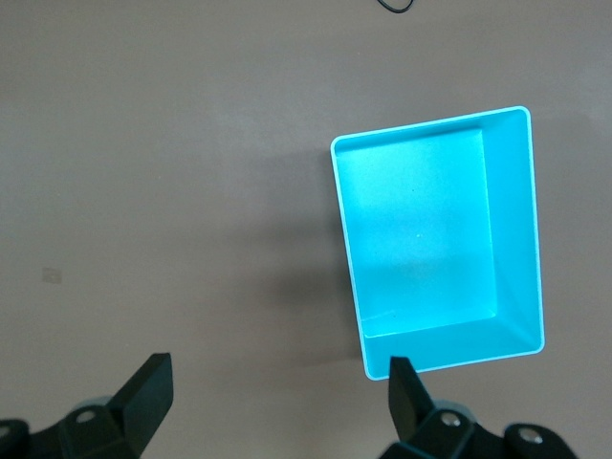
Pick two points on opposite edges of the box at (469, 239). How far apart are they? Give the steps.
Physical size ≈ 25.3 cm
Opposite edges: (348, 259), (538, 229)
Apparent size = sqrt((538 - 348)^2 + (259 - 229)^2) = 192 px
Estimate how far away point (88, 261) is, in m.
0.561
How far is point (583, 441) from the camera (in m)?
0.621
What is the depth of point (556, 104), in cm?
53.4
